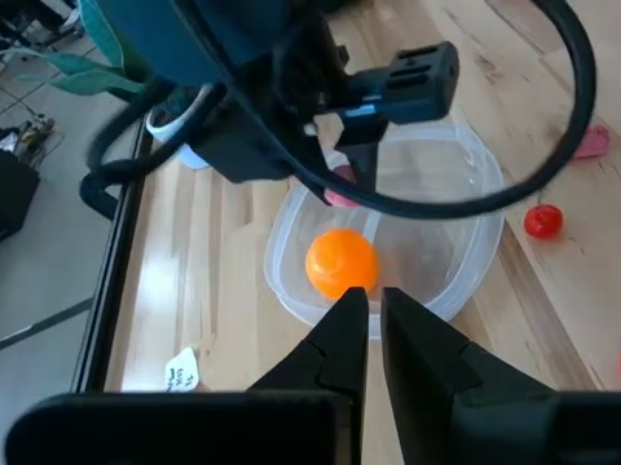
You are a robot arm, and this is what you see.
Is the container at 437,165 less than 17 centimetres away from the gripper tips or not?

No

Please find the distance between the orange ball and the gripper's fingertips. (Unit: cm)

18.6 centimetres

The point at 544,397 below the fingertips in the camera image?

Yes

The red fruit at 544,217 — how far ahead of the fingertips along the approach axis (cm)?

16.4 centimetres

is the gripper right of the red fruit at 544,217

No

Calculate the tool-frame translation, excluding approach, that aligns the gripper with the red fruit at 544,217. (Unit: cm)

12.1 centimetres right / 2.6 centimetres down

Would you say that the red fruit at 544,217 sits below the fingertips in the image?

No

